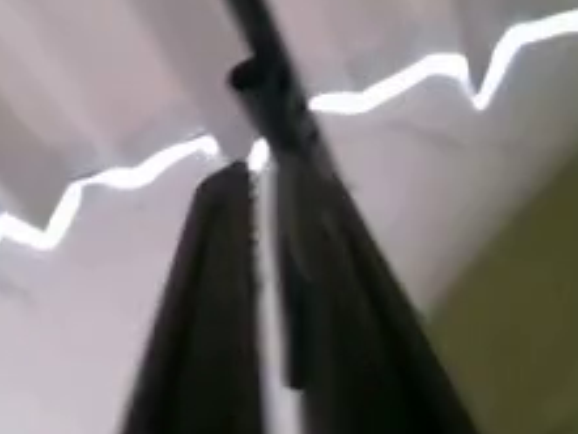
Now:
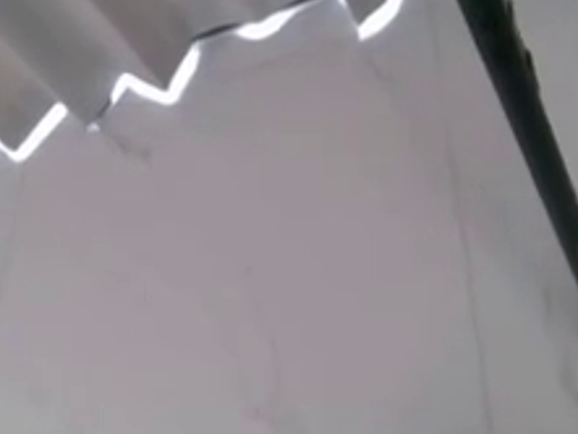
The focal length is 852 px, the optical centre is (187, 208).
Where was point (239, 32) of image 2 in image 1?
[112, 181]
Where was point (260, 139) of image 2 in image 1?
[137, 280]
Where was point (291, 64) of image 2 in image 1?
[165, 206]
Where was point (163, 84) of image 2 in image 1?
[41, 227]
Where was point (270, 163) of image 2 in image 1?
[148, 304]
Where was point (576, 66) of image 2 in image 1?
[426, 211]
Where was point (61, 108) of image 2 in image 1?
out of view
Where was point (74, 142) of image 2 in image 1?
out of view
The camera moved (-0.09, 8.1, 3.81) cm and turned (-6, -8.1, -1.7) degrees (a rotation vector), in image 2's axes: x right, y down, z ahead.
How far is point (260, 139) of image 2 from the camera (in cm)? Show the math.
Same point in image 1: (137, 280)
Lens distortion: small
With the camera's turn undone = (137, 280) rotated by (6, 8.1, 1.7) degrees = (257, 191)
Parallax in y = 191 − 139 = 52 px
Pixels from centre = 191 − 208 = -17 px
Depth = (focal length × move down − pixels from centre × move ahead) / parallax = (852 × 8.1 − (-17) × 3.81) / 52 = (6901.2 − (-64.77)) / 52 = 6965.97 / 52 = 134.0 cm
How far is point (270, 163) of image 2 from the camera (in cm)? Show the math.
Same point in image 1: (148, 304)
Lens distortion: small
With the camera's turn undone = (148, 304) rotated by (6, 8.1, 1.7) degrees = (267, 215)
Parallax in y = 215 − 163 = 52 px
Pixels from centre = 215 − 208 = 7 px
Depth = (focal length × move down − pixels from centre × move ahead) / parallax = (852 × 8.1 − 7 × 3.81) / 52 = (6901.2 − 26.67) / 52 = 6874.53 / 52 = 132.2 cm
